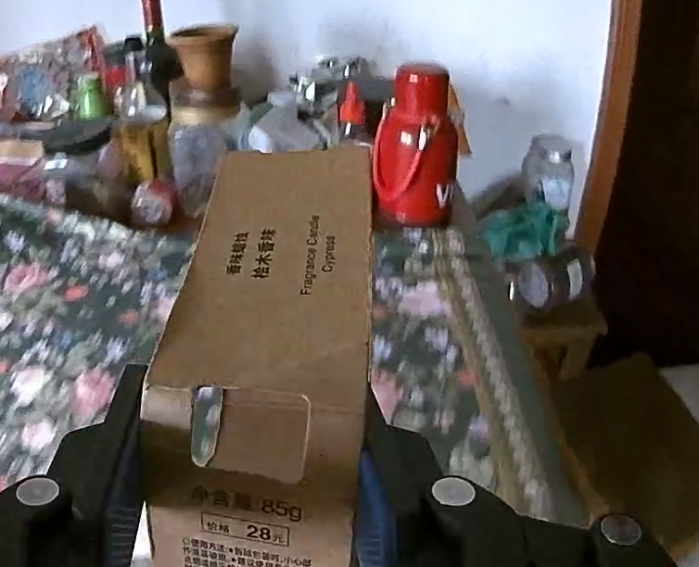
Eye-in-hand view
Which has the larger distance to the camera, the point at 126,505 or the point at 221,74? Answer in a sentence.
Given the point at 126,505 and the point at 221,74, the farther one from the lens is the point at 221,74.
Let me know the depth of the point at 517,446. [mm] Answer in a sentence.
The distance between the lens and the point at 517,446 is 451 millimeters.
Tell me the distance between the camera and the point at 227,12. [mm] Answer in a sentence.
In camera coordinates, the point at 227,12 has a depth of 854 millimeters.
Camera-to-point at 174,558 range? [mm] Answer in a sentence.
The z-distance from the camera to the point at 174,558 is 105 millimeters.
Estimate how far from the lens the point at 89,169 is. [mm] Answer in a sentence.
Seen from the camera, the point at 89,169 lies at a depth of 631 millimeters.
